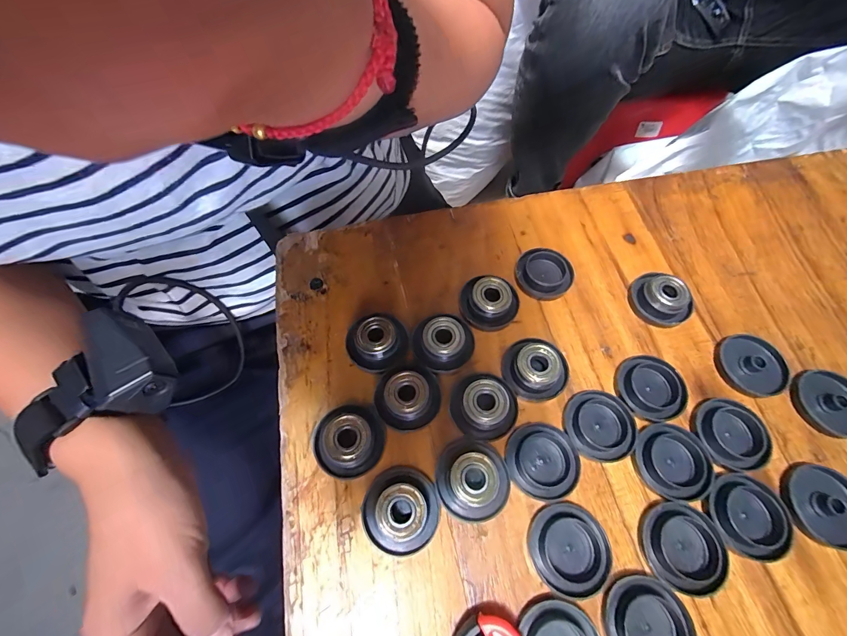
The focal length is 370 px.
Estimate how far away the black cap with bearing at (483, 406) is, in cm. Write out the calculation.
Edges: (449, 406), (518, 406)
True span ~ 3.3 cm
Apparent span = 518 - 449 = 69 px
Distance from the camera = focal length * true span / apparent span = 370 * 3.3 / 69 = 17.7 cm
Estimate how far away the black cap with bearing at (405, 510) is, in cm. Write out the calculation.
Edges: (400, 465), (400, 556)
True span ~ 3.8 cm
Apparent span = 556 - 465 = 91 px
Distance from the camera = focal length * true span / apparent span = 370 * 3.8 / 91 = 15.5 cm
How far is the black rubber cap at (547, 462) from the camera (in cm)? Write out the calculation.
Edges: (542, 423), (542, 500)
True span ~ 3.6 cm
Apparent span = 500 - 423 = 77 px
Distance from the camera = focal length * true span / apparent span = 370 * 3.6 / 77 = 17.3 cm
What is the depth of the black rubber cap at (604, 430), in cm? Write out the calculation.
Edges: (563, 425), (636, 425)
True span ~ 3.5 cm
Apparent span = 636 - 563 = 73 px
Distance from the camera = focal length * true span / apparent span = 370 * 3.5 / 73 = 17.7 cm
